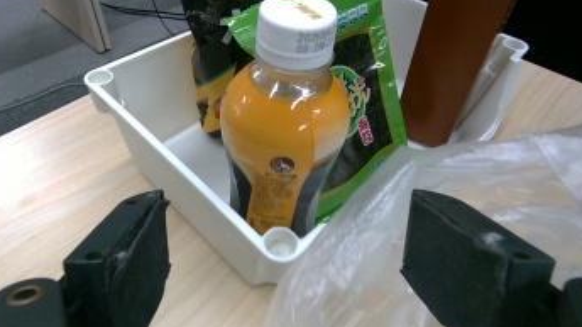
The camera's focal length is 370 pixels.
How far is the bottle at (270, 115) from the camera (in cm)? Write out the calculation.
Actual size ≈ 5.6 cm
Opposite edges: (220, 115), (349, 115)
Size in the image = 349 − 220 = 129 px
Depth = focal length × actual size / size in the image = 370 × 5.6 / 129 = 16.1 cm
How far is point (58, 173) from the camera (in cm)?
29.8
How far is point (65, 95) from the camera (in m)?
1.391
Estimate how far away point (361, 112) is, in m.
0.267
